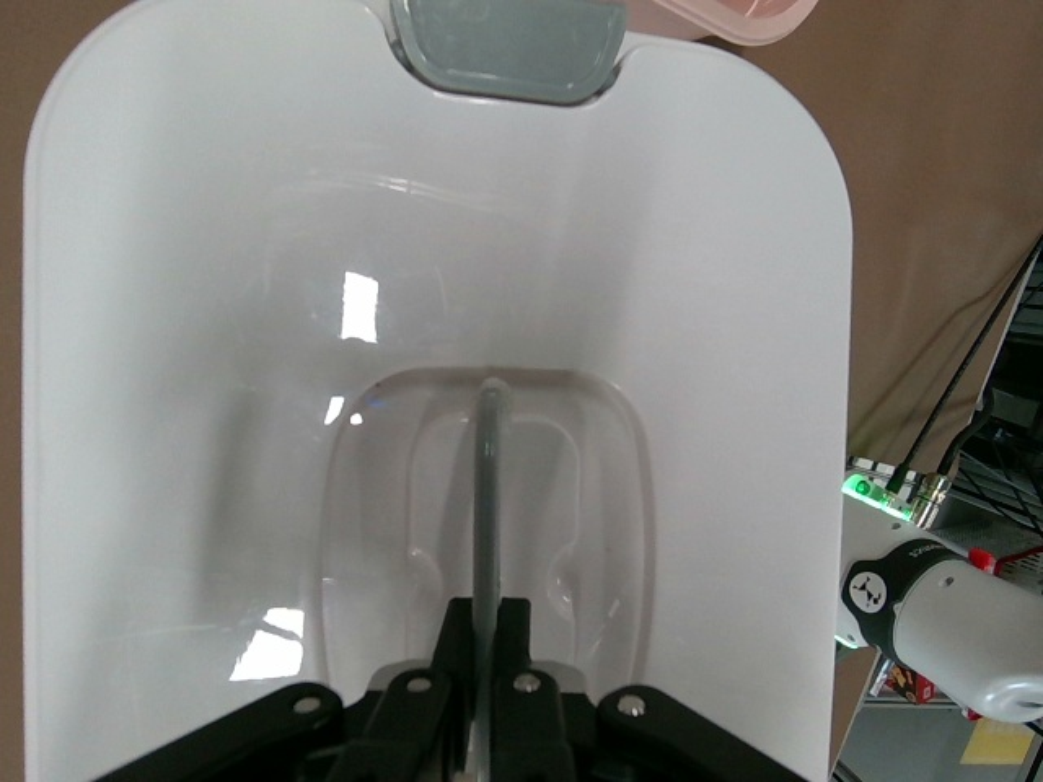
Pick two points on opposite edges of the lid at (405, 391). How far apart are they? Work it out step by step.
Physical size ≈ 22.8 cm
Edges: (25, 391), (846, 391)
Size in pixels = 846 - 25 = 821 px
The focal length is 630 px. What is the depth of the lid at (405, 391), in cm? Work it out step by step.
Distance from the camera = focal length * physical size / size in pixels = 630 * 22.8 / 821 = 17.5 cm
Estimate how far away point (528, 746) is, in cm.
9.2
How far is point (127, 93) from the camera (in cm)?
15.3
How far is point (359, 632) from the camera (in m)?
0.186
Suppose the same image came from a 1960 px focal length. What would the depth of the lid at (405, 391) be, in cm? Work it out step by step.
Distance from the camera = focal length * physical size / size in pixels = 1960 * 22.8 / 821 = 54.4 cm
